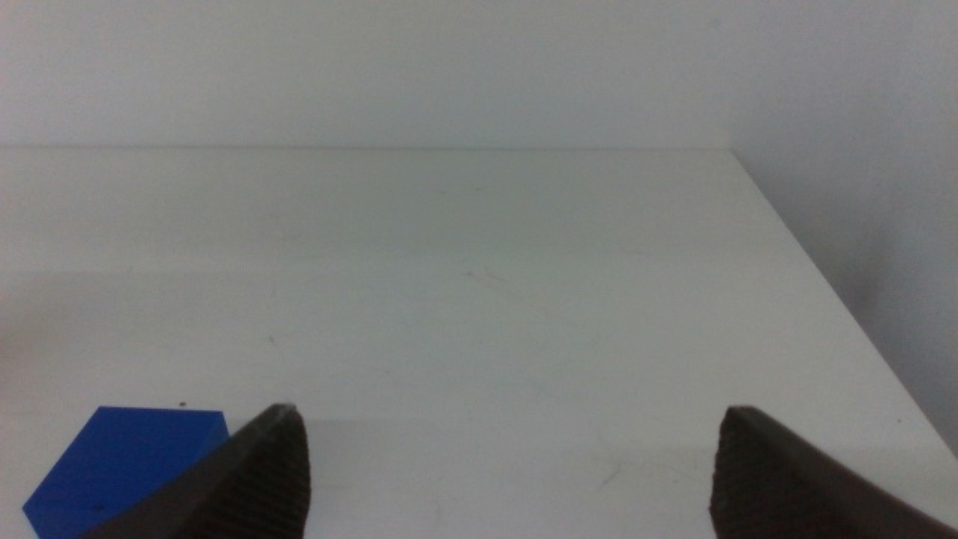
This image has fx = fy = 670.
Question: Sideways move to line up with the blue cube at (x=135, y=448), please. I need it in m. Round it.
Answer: Left by 0.13 m

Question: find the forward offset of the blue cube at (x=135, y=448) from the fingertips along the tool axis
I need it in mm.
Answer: Approximately 108 mm

